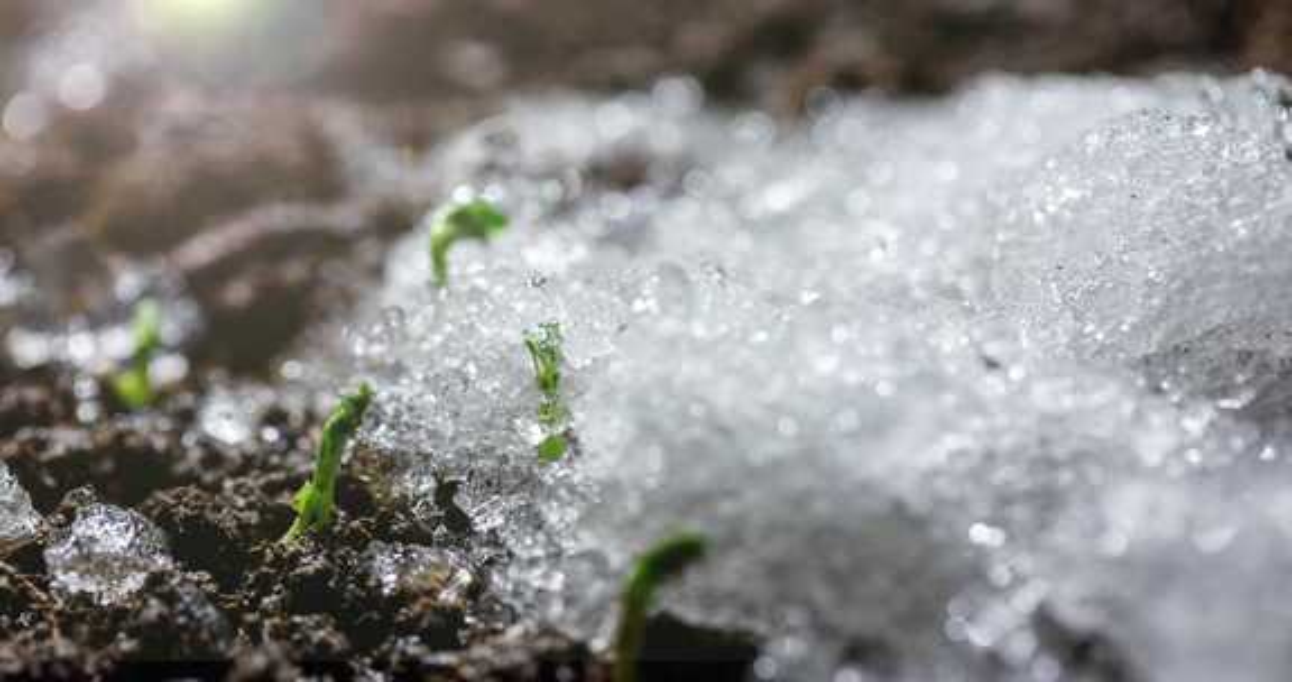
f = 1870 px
the frozen ice granule @ column 106, row 553 distance to camera (metres) = 0.28
the frozen ice granule @ column 106, row 553 width across (metres) = 0.02
the green sprout @ column 328, row 465 depth (from camera) (metres) = 0.28
